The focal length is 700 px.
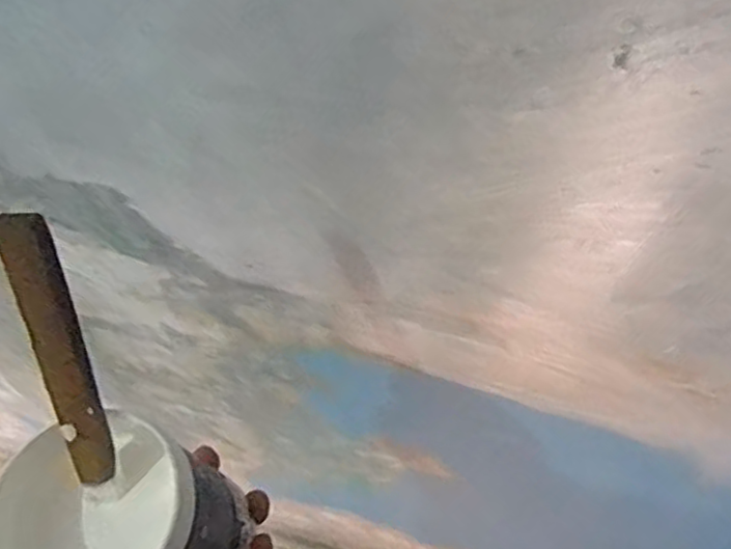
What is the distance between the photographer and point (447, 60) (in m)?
0.33

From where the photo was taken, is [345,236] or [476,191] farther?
[345,236]

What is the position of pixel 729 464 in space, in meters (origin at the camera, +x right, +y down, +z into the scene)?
(0.317, 0.165, 0.599)

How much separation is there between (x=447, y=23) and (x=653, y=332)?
0.26 metres

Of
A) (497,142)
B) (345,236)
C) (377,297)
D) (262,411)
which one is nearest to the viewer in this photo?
(497,142)

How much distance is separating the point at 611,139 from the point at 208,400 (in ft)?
2.15

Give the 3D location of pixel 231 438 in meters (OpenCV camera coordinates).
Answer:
(-0.179, 0.219, 0.937)

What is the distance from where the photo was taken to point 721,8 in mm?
270

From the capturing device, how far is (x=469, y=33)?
314 millimetres

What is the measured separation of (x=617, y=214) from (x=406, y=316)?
0.20 metres

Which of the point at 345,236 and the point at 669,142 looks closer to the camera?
the point at 669,142

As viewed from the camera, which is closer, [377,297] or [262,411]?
[377,297]

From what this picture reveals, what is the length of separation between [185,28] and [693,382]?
41.1 cm

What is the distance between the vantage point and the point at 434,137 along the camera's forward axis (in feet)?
1.21

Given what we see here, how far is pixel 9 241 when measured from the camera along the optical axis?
1.040ft

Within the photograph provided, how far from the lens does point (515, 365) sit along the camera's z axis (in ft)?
1.87

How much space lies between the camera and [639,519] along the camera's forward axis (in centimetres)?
86.8

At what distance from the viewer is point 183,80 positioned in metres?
0.41

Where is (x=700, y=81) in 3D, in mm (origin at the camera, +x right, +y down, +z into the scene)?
(143, -82, 298)

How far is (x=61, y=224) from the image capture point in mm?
584

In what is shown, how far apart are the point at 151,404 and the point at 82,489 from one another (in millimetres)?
508

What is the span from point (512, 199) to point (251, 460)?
0.71m

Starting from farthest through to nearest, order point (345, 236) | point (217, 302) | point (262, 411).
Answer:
point (262, 411) → point (217, 302) → point (345, 236)
